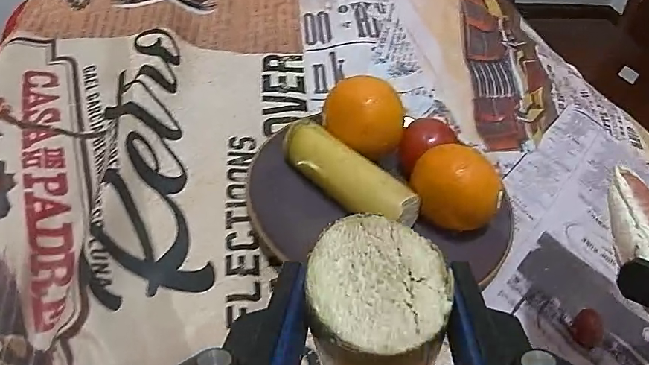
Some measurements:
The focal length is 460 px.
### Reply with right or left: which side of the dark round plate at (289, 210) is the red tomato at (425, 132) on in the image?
Right

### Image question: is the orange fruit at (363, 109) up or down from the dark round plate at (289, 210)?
Up

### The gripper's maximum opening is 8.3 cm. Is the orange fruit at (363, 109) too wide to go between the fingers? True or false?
False

